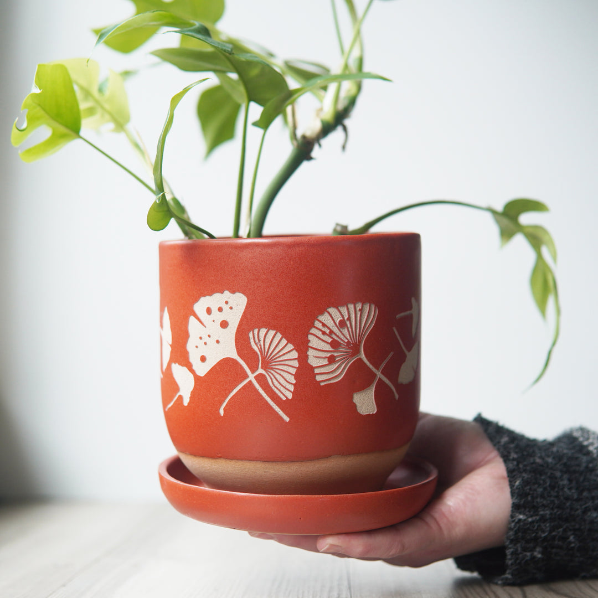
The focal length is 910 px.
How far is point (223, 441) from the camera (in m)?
0.479
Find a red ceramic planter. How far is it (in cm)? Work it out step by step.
Location: (290, 359)
Edge pixels: (169, 431), (419, 283)
Apparent size = sqrt((419 - 169)^2 + (431 - 283)^2) = 291 px
Real size: about 15.3 cm
Depth = focal length * real size / apparent size = 910 * 15.3 / 291 = 47.8 cm
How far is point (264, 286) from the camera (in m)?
0.468
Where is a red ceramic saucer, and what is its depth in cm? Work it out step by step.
Location: (303, 508)
Edge pixels: (171, 503), (429, 498)
Apparent size = sqrt((429 - 171)^2 + (503 - 498)^2) = 258 px
Real size: about 13.4 cm
Depth = focal length * real size / apparent size = 910 * 13.4 / 258 = 47.3 cm
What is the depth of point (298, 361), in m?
0.468
